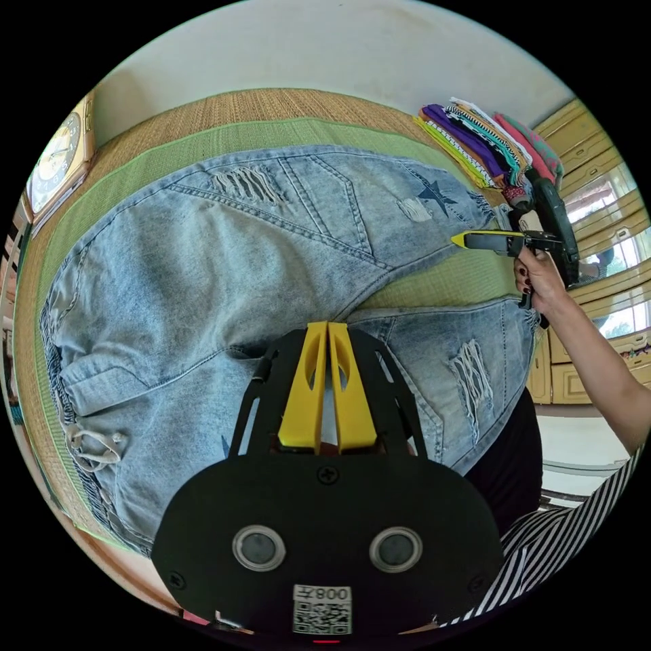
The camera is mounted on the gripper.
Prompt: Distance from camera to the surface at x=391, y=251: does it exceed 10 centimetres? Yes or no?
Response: Yes.

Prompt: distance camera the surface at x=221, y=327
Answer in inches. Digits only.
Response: 6.1

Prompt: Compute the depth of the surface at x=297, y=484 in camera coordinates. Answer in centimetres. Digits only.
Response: 4.5

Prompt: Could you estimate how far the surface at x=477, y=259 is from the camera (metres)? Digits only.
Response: 0.322

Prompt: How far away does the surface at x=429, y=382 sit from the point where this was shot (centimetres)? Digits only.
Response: 23.3

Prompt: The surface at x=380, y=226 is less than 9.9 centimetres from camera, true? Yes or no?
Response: No.

